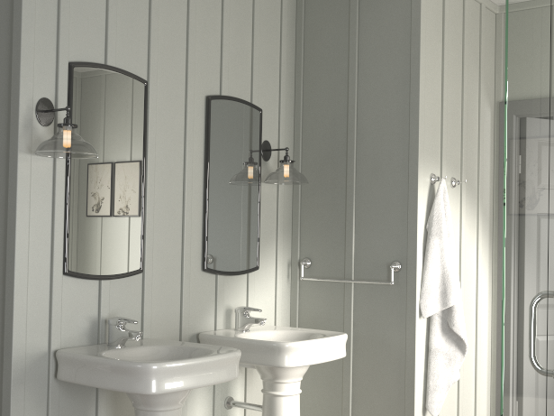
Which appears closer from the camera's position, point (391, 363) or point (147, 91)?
point (147, 91)

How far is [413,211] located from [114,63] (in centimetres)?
160

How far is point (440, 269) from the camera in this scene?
3963mm

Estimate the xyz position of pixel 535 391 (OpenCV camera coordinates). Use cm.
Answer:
(56, 40, 170)

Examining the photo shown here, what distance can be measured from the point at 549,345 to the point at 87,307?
2.04 metres

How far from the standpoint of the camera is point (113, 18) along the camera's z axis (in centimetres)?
334

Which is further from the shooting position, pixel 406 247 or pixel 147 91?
pixel 406 247

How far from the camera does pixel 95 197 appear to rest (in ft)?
10.6

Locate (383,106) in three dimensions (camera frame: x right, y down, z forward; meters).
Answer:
(0.55, -0.52, 4.08)

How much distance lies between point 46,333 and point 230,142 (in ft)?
4.43

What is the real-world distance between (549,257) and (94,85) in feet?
6.96

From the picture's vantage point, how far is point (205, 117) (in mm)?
3811

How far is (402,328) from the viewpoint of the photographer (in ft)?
13.0

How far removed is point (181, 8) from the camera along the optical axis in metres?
3.69

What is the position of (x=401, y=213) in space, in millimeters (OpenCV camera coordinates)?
(626, 27, 3990)

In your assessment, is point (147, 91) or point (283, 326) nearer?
point (147, 91)

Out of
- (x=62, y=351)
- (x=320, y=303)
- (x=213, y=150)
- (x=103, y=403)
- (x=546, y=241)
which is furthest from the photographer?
(x=320, y=303)

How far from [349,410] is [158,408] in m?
1.41

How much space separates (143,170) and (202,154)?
0.41 metres

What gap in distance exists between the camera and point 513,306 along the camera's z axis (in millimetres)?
1743

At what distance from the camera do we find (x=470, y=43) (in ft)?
14.8

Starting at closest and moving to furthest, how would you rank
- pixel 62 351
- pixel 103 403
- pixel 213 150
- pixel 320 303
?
pixel 62 351
pixel 103 403
pixel 213 150
pixel 320 303

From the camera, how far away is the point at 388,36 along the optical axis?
4.08 m
